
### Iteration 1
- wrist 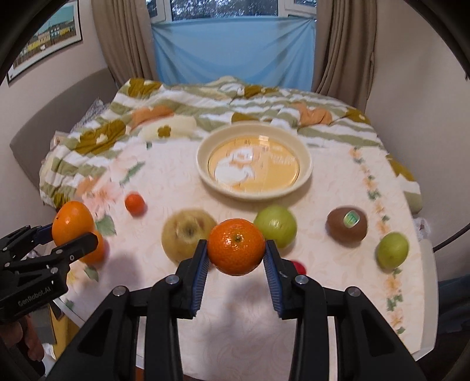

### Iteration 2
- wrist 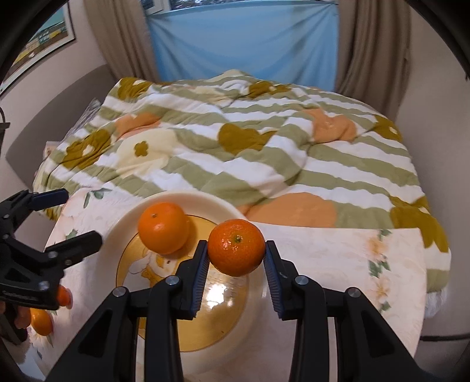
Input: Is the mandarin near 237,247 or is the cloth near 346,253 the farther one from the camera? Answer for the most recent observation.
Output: cloth
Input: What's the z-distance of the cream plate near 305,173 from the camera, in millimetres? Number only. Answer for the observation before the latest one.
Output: 264
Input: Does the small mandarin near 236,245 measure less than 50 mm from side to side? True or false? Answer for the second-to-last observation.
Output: true
